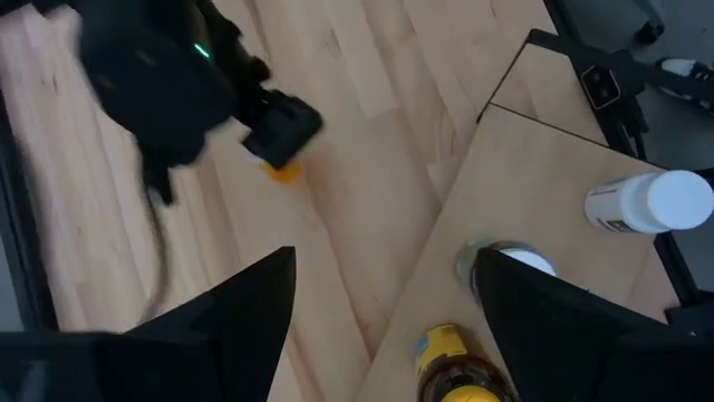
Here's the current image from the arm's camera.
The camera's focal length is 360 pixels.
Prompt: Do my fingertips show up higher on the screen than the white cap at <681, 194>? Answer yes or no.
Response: No

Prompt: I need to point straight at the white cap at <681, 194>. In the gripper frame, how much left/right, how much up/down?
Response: Right: 0.222 m / down: 0.027 m

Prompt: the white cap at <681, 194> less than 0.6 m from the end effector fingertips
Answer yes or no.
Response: Yes

